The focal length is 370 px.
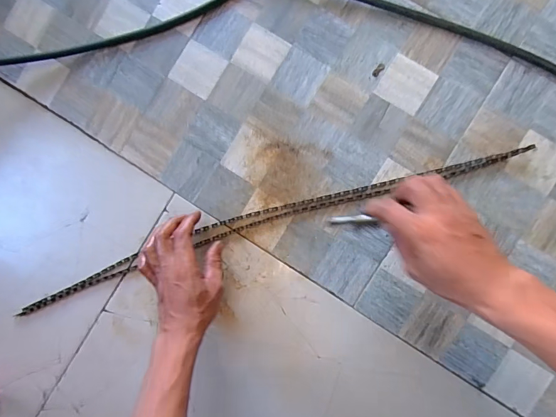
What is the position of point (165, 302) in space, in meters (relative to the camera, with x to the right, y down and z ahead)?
(-0.137, 0.115, 0.456)

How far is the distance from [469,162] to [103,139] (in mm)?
516

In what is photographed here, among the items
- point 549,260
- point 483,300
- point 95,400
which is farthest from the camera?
point 95,400

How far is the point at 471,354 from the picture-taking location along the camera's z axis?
497 mm

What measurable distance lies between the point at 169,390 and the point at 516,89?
0.569 metres

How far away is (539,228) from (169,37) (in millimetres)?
572

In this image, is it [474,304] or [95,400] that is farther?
[95,400]

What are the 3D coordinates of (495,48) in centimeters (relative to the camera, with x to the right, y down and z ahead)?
(29.2, -21.5, 50.0)

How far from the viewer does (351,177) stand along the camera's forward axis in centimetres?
51.5

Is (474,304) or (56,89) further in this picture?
(56,89)

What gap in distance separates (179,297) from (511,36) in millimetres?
552

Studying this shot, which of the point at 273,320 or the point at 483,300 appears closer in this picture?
the point at 483,300

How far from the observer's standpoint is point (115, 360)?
1.770 ft

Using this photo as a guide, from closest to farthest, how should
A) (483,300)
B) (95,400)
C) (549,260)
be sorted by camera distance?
(483,300) → (549,260) → (95,400)

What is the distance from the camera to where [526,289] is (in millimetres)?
330

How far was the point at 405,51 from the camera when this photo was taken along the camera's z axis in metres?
0.511

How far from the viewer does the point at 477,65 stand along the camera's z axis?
503 mm

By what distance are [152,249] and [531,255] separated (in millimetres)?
497

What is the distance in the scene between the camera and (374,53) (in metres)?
0.512

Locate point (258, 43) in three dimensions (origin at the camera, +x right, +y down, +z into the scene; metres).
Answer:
(-0.028, -0.234, 0.528)

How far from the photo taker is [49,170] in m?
0.556

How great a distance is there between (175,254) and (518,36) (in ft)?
1.758

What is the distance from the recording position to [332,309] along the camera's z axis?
0.514 m
